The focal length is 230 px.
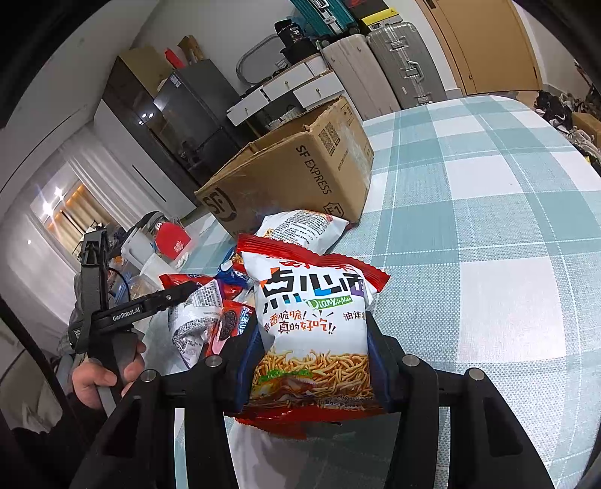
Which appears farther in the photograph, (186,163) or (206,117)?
(186,163)

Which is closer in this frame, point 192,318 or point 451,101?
point 192,318

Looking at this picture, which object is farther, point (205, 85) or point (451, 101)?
point (205, 85)

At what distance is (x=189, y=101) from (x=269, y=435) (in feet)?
8.892

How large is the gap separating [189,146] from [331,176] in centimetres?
290.3

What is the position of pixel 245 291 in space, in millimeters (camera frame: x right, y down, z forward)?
(-83, 40, 281)

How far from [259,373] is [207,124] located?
2625 millimetres

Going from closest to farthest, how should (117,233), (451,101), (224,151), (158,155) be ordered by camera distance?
(451,101) → (224,151) → (158,155) → (117,233)

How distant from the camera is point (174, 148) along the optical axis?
2517 mm

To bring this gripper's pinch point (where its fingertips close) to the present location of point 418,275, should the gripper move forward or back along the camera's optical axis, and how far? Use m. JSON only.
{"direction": "forward", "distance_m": 0.043}

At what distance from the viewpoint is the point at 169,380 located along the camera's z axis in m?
0.065

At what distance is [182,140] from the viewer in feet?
7.360

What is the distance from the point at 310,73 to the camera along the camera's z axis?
56.99 inches

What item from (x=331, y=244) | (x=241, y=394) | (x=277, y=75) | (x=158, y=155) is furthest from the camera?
(x=158, y=155)

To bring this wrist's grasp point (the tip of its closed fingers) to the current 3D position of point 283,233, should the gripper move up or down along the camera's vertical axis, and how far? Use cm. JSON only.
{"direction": "up", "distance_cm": 6.0}

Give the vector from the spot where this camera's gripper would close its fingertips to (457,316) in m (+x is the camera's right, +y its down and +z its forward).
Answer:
(0.100, 0.003, 0.004)

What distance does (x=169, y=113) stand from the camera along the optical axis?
6.267ft

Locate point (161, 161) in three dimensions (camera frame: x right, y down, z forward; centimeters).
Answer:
(-228.8, -149.7, 274.6)

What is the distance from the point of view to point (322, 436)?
12.7 centimetres

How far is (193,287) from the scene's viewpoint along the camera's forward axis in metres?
0.247

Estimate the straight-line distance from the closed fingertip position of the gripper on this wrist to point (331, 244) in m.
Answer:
0.120

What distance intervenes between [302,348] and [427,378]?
52mm

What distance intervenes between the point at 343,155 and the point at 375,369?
213 millimetres

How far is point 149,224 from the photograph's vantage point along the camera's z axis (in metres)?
1.737

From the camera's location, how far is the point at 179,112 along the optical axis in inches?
74.19

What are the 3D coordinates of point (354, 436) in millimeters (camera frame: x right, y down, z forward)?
(28, 115, 116)

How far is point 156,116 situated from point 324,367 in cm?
346.6
